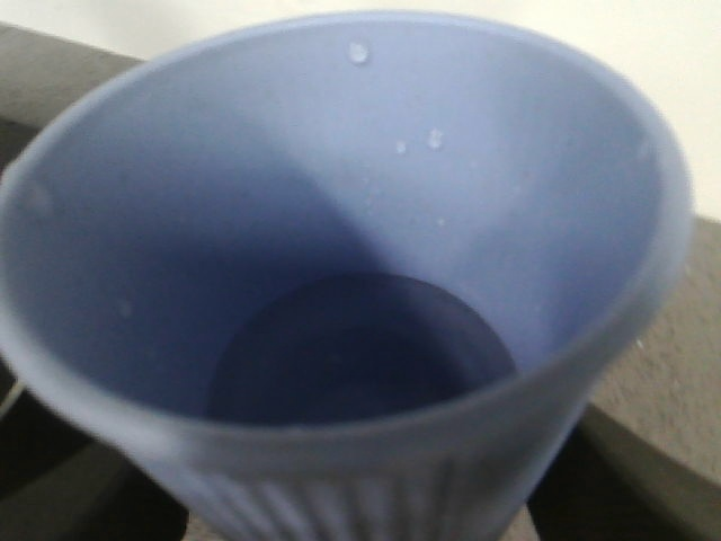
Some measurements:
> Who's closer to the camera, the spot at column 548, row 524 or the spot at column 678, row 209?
the spot at column 678, row 209
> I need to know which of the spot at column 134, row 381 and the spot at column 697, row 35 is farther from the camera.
the spot at column 697, row 35
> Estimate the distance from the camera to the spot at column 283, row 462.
49 mm
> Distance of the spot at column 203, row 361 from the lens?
115 mm
